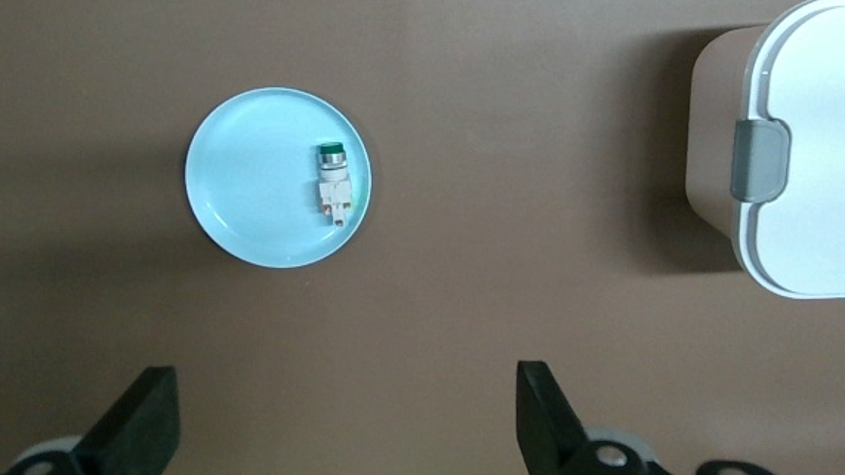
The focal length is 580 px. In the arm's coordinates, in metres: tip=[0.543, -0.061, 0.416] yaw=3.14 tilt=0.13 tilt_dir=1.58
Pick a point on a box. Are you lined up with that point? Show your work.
Box: at (804, 169)
Where the gripper would land: (375, 132)
Offset right in the image ~ 0.331 m
Offset up in the image ~ -0.011 m
Image right, in the arm's axes = (cos(yaw), sin(yaw)) = (cos(3.14), sin(3.14)) = (-1.000, 0.002)
Image up, in the arm's axes = (-sin(yaw), cos(yaw)) = (-0.002, -1.000)
Move = offset right * image right + offset up * image up = 0.331 * (-1.000, 0.002) + (-0.011) * (-0.002, -1.000) = (-0.331, 0.012) m
Goal = tip + move = (0.543, -0.061) + (-0.331, 0.012) = (0.212, -0.049) m
Distance to move = sqrt((-0.331)**2 + 0.012**2) = 0.331 m
Lined up (within 0.02 m)? 0.331 >= 0.02, so no
